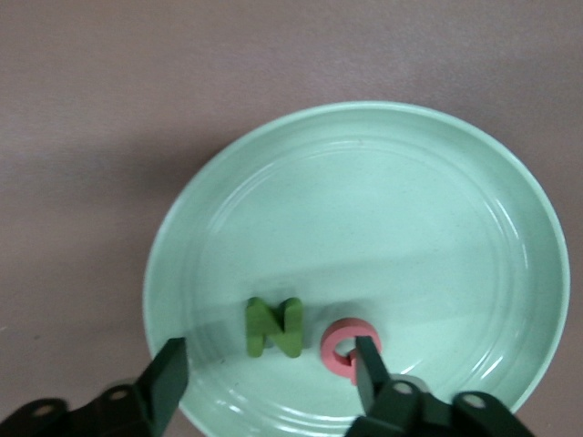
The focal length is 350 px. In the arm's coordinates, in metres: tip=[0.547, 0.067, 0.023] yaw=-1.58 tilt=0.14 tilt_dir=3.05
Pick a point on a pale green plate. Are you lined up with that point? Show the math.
Pale green plate: pixel (387, 214)
Spot straight below the gripper: (272, 324)
Error right in the picture ~ 0.057 m
Error up in the picture ~ 0.058 m
Picture right, in the arm's axes = (cos(yaw), sin(yaw)) = (cos(-1.58), sin(-1.58)) = (-0.009, -1.000)
Picture up, in the arm's axes = (-sin(yaw), cos(yaw)) = (1.000, -0.009)
Move = error right * picture right + error up * picture up = 0.057 * (-0.009, -1.000) + 0.058 * (1.000, -0.009) = (0.057, -0.058) m
Target = tip + move = (0.547, 0.067) + (0.057, -0.058) = (0.604, 0.009) m
Length of the move = sqrt(0.057**2 + (-0.058)**2) = 0.081 m
Lined up (within 0.02 m)? 0.081 >= 0.02, so no
